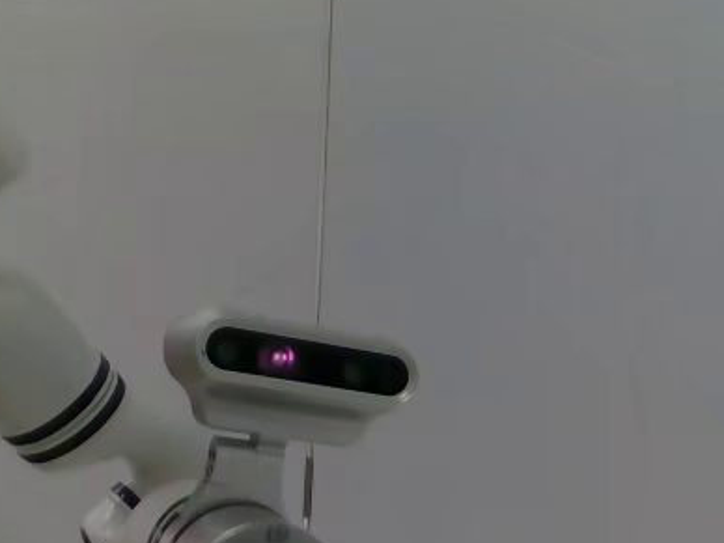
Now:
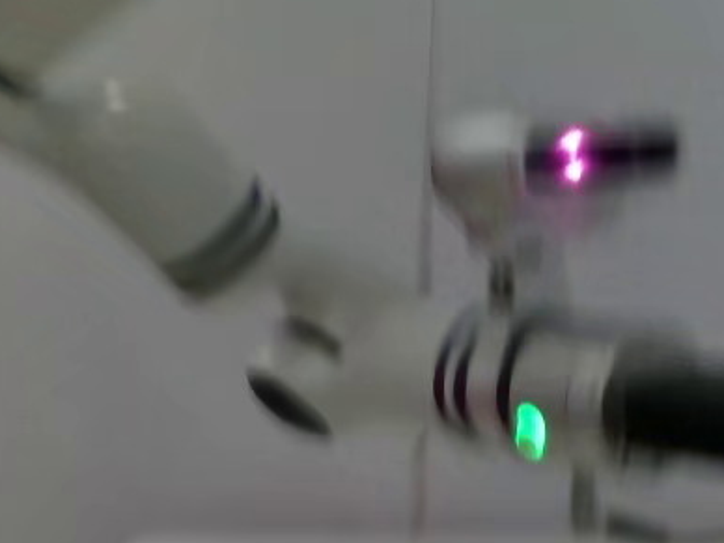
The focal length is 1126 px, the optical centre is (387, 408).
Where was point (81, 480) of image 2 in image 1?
out of view
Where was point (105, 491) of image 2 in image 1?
out of view
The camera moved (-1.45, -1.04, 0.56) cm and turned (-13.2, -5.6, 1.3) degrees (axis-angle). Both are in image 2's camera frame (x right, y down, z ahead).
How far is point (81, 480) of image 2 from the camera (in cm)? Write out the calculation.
In image 1: out of view, so can't triangulate
Estimated depth ≈ 80.1 cm
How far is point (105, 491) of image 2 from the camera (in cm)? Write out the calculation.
In image 1: out of view, so can't triangulate
Estimated depth ≈ 80.4 cm
